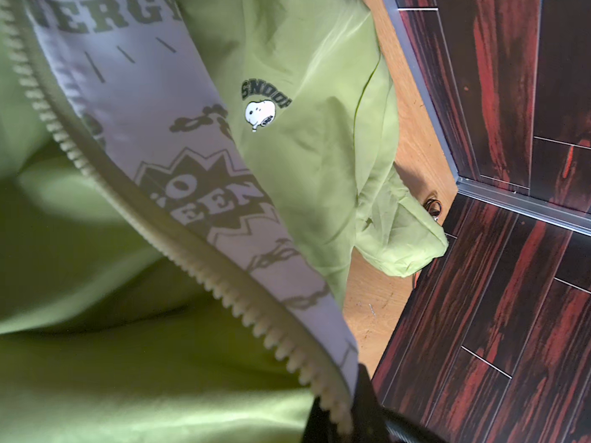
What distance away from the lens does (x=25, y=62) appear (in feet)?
0.348

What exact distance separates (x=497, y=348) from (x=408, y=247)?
402mm

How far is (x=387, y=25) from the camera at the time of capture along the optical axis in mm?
326

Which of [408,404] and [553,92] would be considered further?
[408,404]

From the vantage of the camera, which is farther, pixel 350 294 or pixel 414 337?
pixel 414 337

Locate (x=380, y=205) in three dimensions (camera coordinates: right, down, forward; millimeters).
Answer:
(119, -21, 376)

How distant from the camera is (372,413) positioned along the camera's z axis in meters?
0.070

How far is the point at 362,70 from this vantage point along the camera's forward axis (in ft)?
0.862

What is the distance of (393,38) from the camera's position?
340 mm

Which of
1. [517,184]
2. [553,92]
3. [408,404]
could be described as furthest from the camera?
[408,404]

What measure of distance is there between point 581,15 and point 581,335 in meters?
0.578

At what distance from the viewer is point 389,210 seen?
1.301 feet

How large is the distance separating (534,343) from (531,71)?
0.533m

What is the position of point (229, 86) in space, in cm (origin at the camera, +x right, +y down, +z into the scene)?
(-3.8, -7.6, 18.1)

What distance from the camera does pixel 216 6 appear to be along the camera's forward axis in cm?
16.1

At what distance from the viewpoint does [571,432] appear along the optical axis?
46.8 cm

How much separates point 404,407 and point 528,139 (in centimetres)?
62.6
